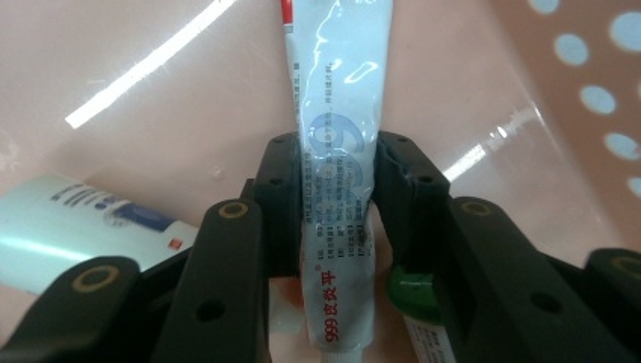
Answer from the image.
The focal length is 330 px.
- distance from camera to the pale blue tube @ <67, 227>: 8.1 centimetres.
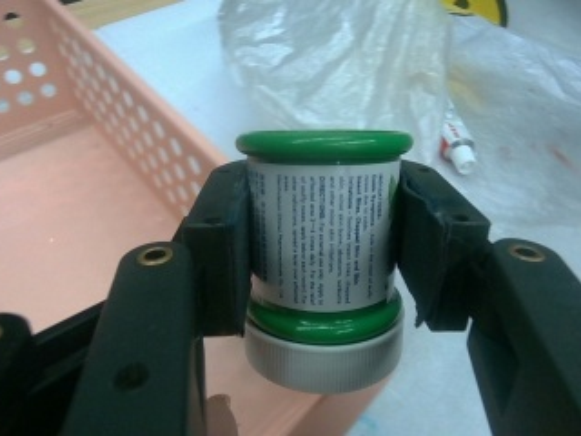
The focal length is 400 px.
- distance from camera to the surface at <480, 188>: 27.6 centimetres.
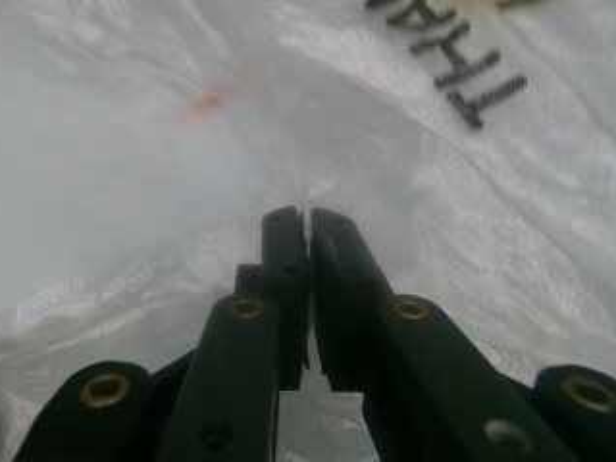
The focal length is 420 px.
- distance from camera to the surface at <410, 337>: 6.5 centimetres.
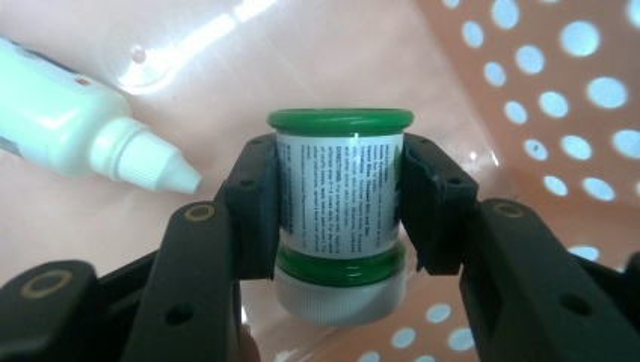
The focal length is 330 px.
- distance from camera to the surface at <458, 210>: 6.7 centimetres.
